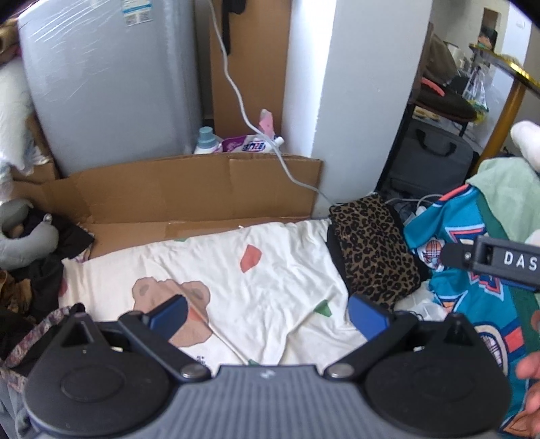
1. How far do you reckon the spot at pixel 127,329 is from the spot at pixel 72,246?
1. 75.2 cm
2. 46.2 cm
1
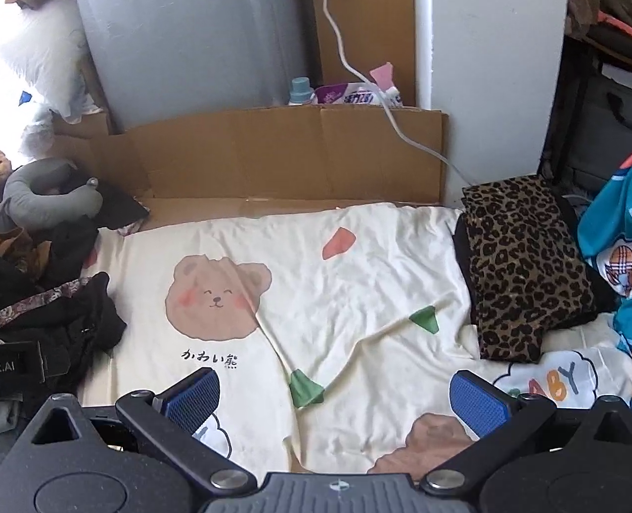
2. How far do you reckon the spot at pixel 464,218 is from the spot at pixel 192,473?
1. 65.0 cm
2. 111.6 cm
1
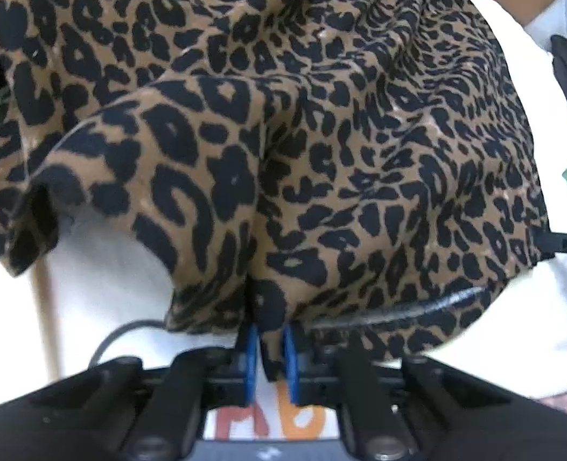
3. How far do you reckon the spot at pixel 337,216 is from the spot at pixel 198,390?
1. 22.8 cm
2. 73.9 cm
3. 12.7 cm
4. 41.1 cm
3
